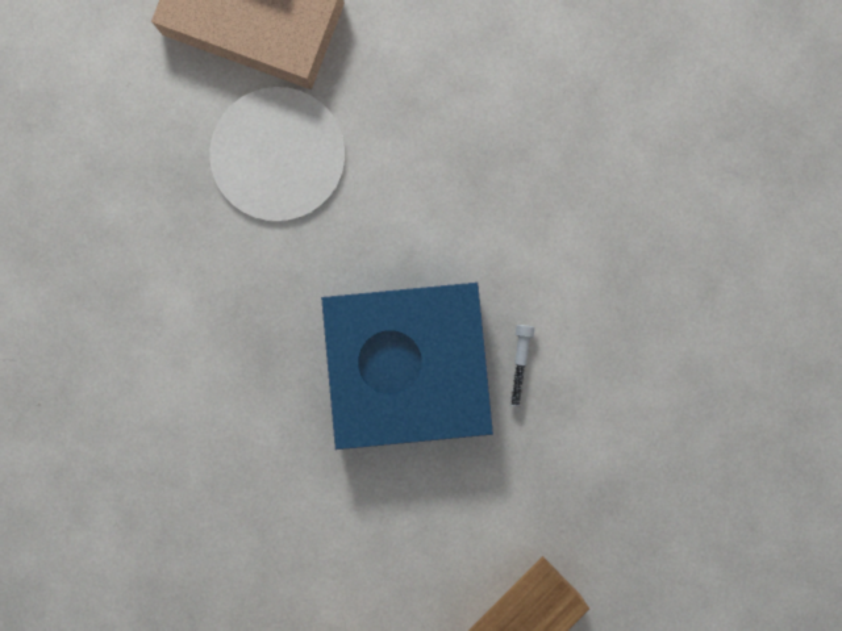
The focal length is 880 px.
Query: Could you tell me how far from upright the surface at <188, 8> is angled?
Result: 90 deg.
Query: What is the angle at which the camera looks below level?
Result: 88 deg.
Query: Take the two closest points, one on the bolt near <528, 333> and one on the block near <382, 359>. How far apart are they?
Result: 14 mm.
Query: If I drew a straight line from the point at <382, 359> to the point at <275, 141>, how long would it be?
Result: 165 mm.
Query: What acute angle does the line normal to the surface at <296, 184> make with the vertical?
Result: 0 deg.
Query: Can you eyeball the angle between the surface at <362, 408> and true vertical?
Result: 90 deg.
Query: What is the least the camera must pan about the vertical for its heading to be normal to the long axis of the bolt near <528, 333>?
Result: 82 deg.
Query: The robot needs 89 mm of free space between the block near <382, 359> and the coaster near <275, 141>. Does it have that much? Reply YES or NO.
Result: NO.
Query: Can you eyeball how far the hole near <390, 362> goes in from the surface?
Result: 8 mm.
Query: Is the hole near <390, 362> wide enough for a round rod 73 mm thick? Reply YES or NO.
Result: NO.
